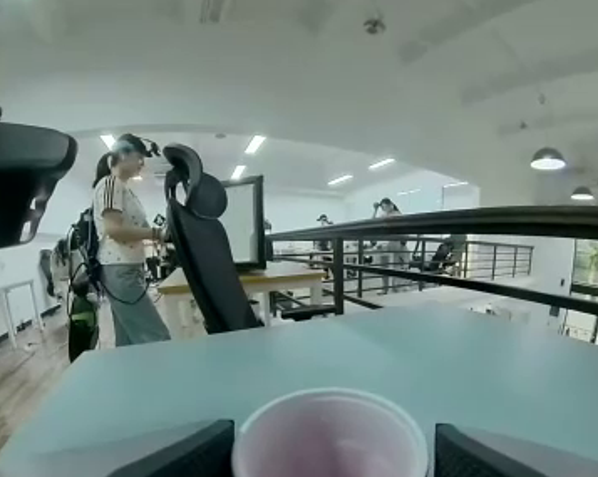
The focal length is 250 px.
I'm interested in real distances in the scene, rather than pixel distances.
The point at (270, 77) is how far from the point at (464, 193)?
4.55 metres.
What is the range offset of the point at (464, 193) behind the point at (257, 89)?
2.06 metres.
The point at (210, 355) is less than 0.2 metres from camera, true? (Y/N)
N.
Between the point at (464, 149) and the point at (210, 355), how far is it?
5.39 metres.
Does the point at (270, 77) appear deeper in the image than the point at (391, 359)? (Y/N)
Y.
Based on this photo, what's the distance between the point at (391, 359) and the point at (257, 89)?
3.43 metres.
i need the depth for the point at (464, 149)
4.26 metres.
